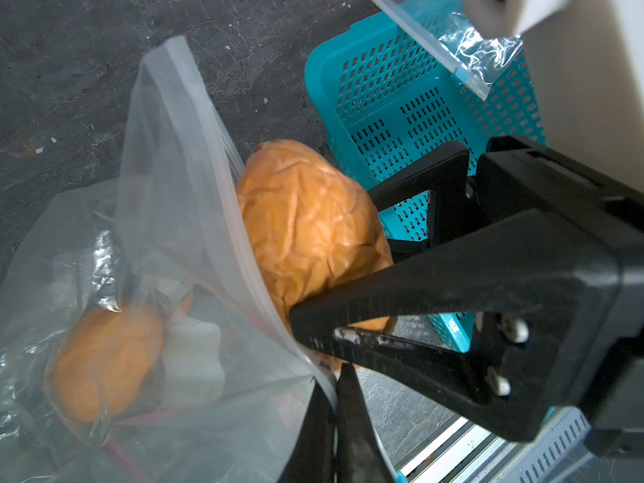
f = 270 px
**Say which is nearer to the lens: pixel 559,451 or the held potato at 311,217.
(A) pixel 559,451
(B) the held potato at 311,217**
(B) the held potato at 311,217

